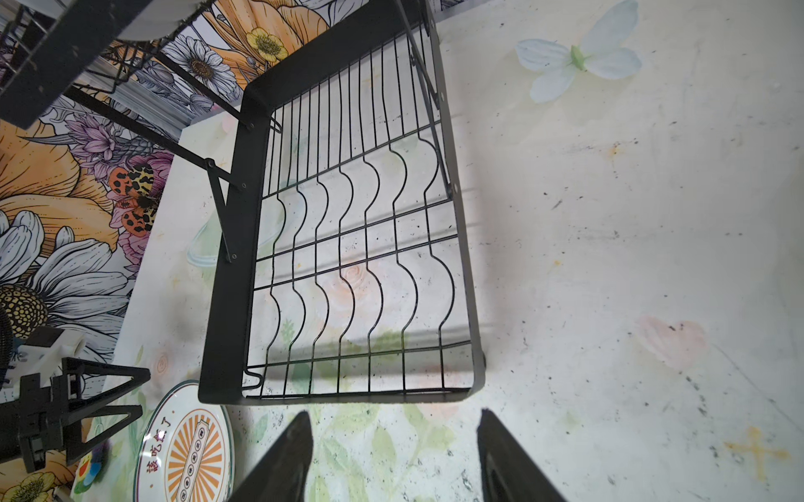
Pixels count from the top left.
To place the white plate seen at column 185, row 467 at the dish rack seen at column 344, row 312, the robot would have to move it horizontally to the right in the image.
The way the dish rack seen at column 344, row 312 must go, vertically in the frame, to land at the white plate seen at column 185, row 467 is down.
